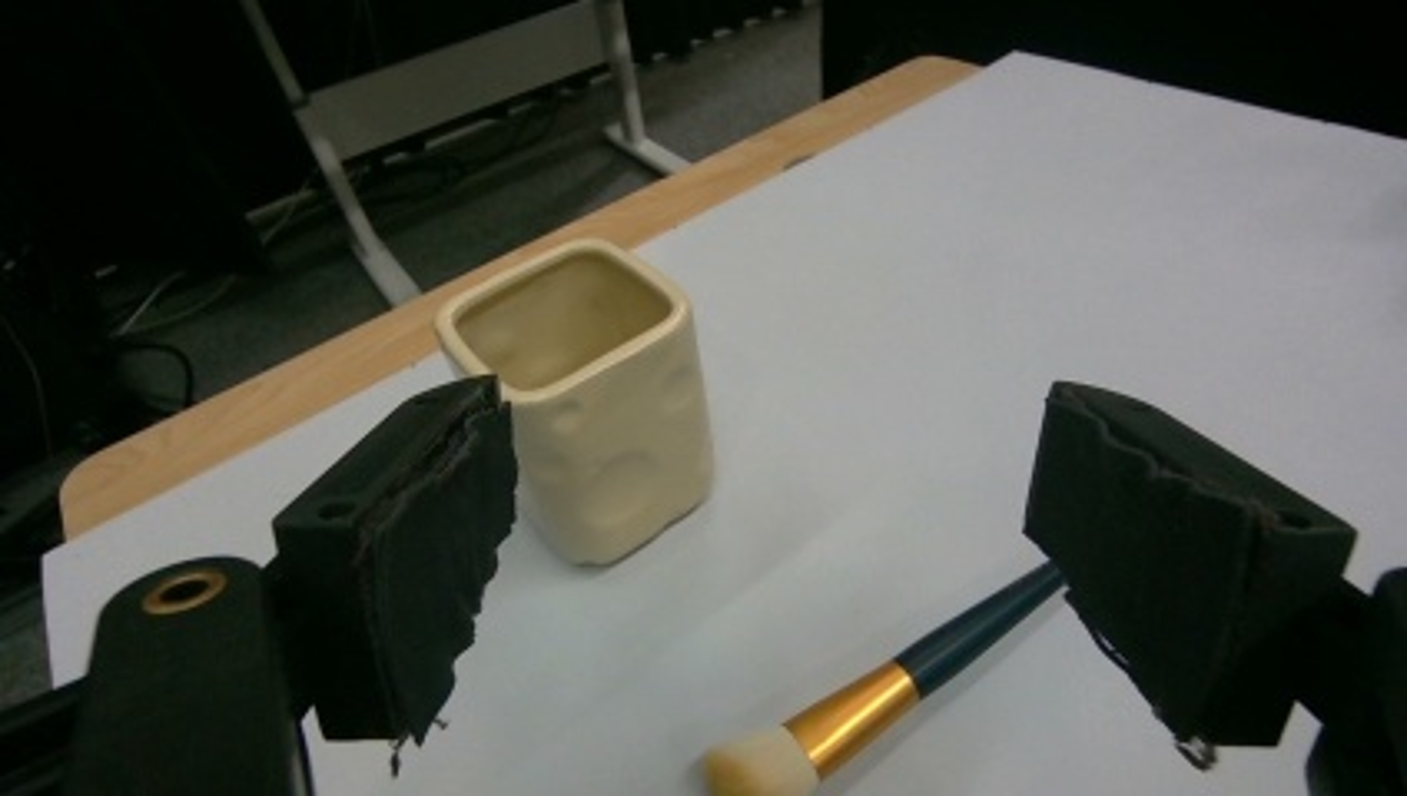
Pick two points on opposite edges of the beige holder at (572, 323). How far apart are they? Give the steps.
Actual size ≈ 12.3 cm
Edge pixels: (535, 264), (666, 525)
Size in the image = √((666 − 535)² + (525 − 264)²) = 292 px
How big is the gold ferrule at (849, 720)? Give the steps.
Actual size ≈ 4.5 cm
Edge pixels: (803, 751), (911, 679)
Size in the image = √((911 − 803)² + (751 − 679)²) = 130 px
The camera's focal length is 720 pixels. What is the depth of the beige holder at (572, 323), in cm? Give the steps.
Depth = focal length × actual size ÷ size in the image = 720 × 12.3 ÷ 292 = 30.3 cm
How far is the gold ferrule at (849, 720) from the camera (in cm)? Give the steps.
Depth = focal length × actual size ÷ size in the image = 720 × 4.5 ÷ 130 = 24.9 cm
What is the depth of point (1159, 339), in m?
0.375
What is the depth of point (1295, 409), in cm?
33.3
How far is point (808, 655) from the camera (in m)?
0.276
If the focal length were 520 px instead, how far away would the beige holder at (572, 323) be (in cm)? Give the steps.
Depth = focal length × actual size ÷ size in the image = 520 × 12.3 ÷ 292 = 21.9 cm
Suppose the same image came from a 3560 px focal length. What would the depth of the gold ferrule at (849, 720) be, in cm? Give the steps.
Depth = focal length × actual size ÷ size in the image = 3560 × 4.5 ÷ 130 = 123.2 cm
